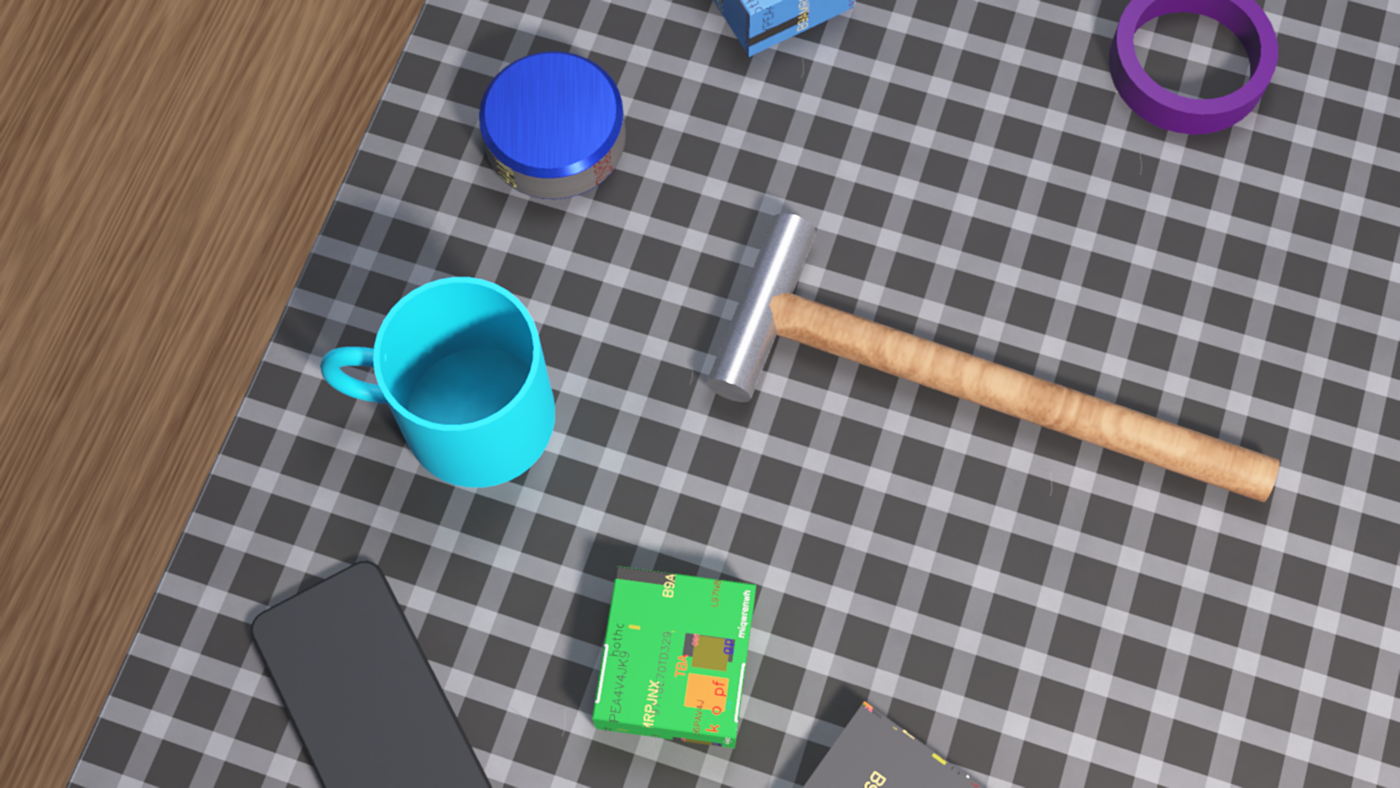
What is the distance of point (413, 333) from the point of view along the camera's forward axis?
3.195 feet

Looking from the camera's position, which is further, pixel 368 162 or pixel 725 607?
pixel 368 162

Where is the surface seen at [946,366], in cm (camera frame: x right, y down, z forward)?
(13.7, -1.5, 99.7)

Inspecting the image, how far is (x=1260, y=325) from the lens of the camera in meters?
1.03

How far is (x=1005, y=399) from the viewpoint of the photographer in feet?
3.26

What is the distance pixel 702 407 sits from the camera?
40.05 inches

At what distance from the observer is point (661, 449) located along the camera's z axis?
1008mm

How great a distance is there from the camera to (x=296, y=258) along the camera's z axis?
1.90 m

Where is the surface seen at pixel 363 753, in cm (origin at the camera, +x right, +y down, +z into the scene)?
(-17.7, 18.9, 94.1)

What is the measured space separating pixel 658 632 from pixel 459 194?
0.989ft

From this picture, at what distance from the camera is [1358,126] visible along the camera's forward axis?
1077mm

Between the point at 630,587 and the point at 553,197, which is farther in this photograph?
the point at 553,197

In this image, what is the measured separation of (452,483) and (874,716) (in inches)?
10.50

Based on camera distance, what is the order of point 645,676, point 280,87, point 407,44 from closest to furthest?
point 645,676 < point 407,44 < point 280,87

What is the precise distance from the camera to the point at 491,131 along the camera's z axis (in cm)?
104.3

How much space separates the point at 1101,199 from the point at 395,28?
114.1 cm

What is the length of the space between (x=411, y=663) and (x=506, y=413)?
0.493 feet

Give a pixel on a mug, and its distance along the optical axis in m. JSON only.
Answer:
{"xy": [458, 380], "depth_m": 1.020}
